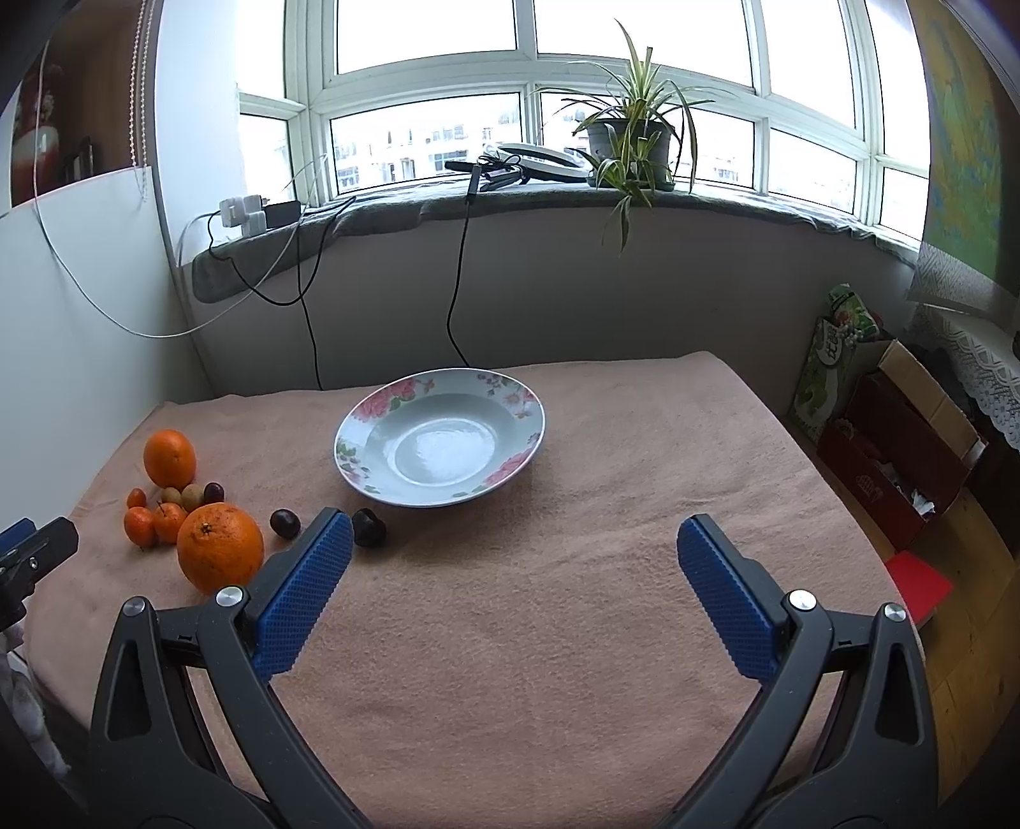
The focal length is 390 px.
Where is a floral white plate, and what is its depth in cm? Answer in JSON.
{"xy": [437, 439], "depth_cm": 34.9}
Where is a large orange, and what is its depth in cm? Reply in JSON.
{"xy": [221, 548], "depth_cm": 19.3}
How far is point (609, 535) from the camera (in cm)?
25.4
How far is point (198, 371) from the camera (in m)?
0.554
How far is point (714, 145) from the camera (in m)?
1.072
